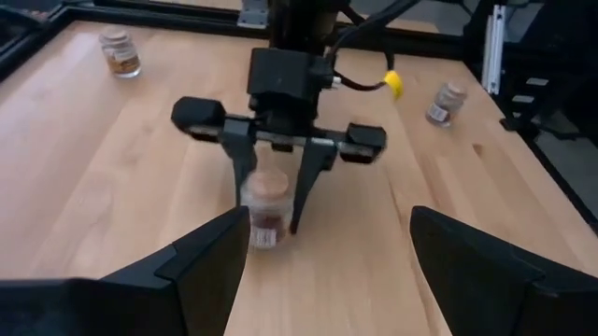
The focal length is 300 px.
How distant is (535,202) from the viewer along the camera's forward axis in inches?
14.33

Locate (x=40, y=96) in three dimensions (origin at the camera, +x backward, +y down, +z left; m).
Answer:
(-0.379, -0.095, 0.330)

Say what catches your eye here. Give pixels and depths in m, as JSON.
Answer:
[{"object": "jar", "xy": [263, 200], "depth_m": 0.213}]

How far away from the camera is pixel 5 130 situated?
0.34m

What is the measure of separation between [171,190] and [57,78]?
0.872ft

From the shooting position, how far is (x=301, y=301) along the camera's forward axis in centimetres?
25.1

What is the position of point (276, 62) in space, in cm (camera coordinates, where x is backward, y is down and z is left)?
(-22.1, -8.0, 1.9)

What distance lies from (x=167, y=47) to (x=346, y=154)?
0.39m

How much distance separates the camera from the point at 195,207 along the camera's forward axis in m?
0.30

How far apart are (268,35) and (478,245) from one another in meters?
0.55

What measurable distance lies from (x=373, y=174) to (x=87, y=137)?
1.095 ft

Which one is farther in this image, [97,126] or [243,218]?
[97,126]

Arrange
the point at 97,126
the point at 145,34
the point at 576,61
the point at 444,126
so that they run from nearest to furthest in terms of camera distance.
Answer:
the point at 97,126
the point at 444,126
the point at 145,34
the point at 576,61

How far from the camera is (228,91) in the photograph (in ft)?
1.44

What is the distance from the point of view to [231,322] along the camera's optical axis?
0.767 ft

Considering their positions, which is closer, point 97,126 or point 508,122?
point 97,126

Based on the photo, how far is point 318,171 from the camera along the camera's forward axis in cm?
25.7

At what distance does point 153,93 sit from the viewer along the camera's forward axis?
411 millimetres
